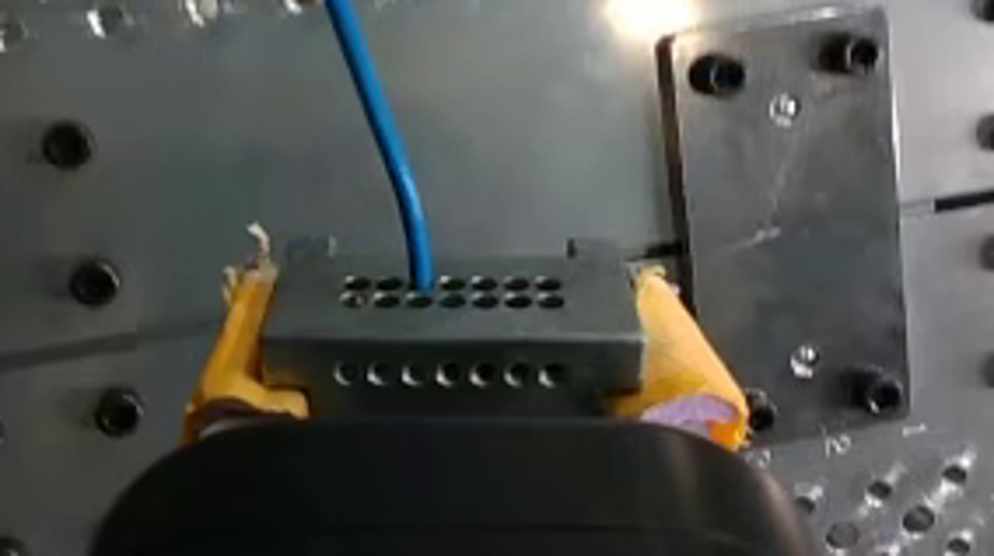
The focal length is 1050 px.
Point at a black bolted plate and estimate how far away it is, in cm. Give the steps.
Location: (782, 208)
Edges: (769, 15), (795, 438)
Span in pixels = sqrt((795 - 769)**2 + (438 - 15)**2) = 424 px
Real span ~ 9.9 cm
Distance from the camera = focal length * real span / span in pixels = 1050 * 9.9 / 424 = 24.5 cm
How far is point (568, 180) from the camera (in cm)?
23.6
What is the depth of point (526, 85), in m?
0.232
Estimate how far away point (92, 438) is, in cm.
23.2
